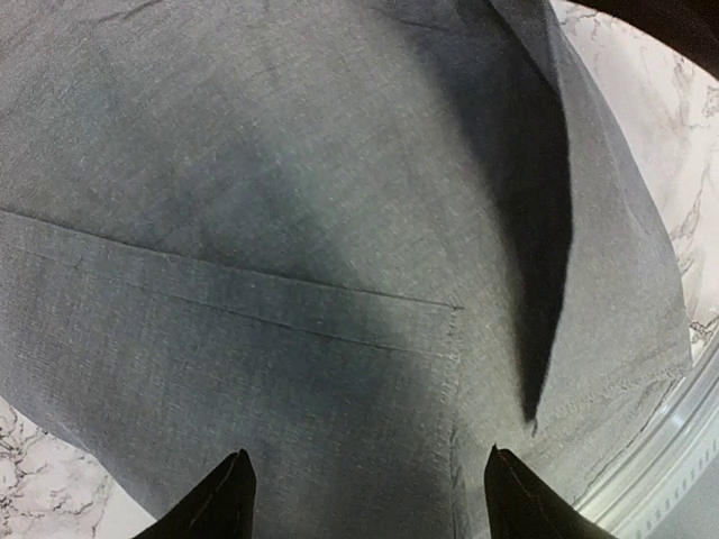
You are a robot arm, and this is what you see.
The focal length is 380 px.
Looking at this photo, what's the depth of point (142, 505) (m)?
I'd estimate 0.12 metres.

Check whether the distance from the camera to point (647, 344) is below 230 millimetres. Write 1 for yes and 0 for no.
1

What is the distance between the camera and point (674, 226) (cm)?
Roughly 15 centimetres from the viewpoint.

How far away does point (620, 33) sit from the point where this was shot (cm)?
Depth: 14 centimetres.

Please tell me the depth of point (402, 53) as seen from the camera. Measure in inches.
Roughly 5 inches from the viewpoint.

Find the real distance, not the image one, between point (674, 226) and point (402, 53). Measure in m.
Straight line: 0.16 metres.

